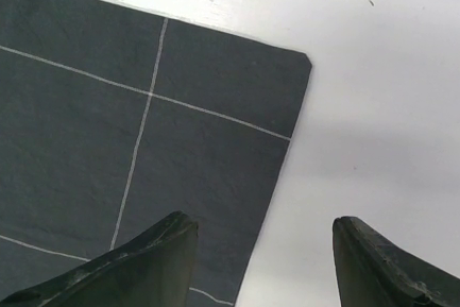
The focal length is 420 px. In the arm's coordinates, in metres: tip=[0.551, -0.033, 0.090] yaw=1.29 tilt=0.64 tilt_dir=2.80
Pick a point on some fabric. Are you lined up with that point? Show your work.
Fabric: pixel (92, 118)
Where the gripper would land, going straight down: (259, 171)
Error right in the picture ≈ -0.085 m
Error up in the picture ≈ 0.028 m
Picture right, in the arm's axes = (cos(yaw), sin(yaw)) = (cos(1.29), sin(1.29)) = (0.277, 0.961)
Picture up, in the arm's axes = (-sin(yaw), cos(yaw)) = (-0.961, 0.277)
Move = error right × picture right + error up × picture up = -0.085 × (0.277, 0.961) + 0.028 × (-0.961, 0.277) = (-0.050, -0.074) m
Goal = tip + move = (0.551, -0.033) + (-0.050, -0.074) = (0.501, -0.107) m
Distance to move = √((-0.050)² + (-0.074)²) = 0.089 m
Lined up (within 0.02 m)? 0.089 ≥ 0.02, so no
